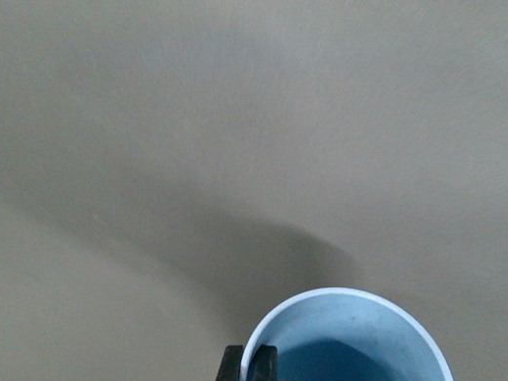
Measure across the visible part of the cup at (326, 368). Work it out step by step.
Real size ≈ 7.6 cm
Edges: (241, 367), (449, 370)
Size in pixels = √((449 − 241)² + (370 − 367)²) = 208 px
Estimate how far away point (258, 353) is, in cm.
15.2
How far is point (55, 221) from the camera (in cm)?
25.2
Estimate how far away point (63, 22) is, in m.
0.199
